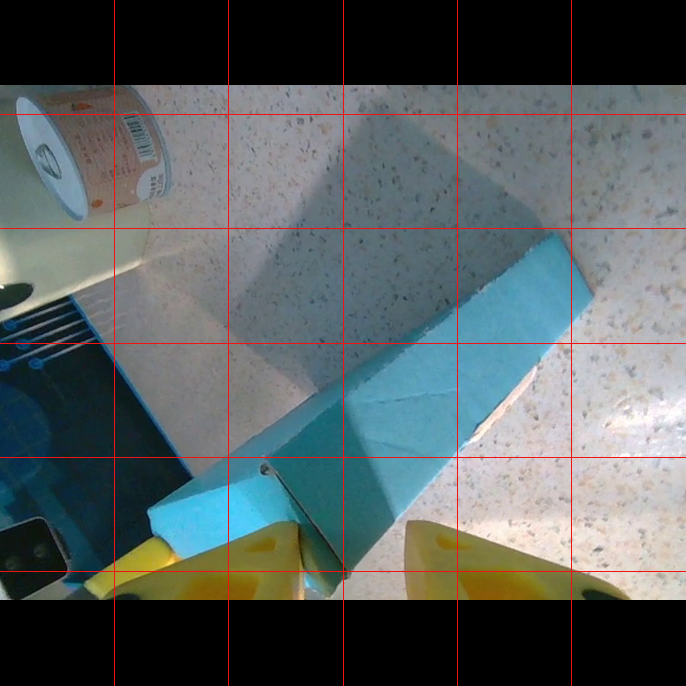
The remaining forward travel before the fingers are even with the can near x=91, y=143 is 0.243 metres.
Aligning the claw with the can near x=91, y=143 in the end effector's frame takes 0.162 metres left and 0.075 metres up.
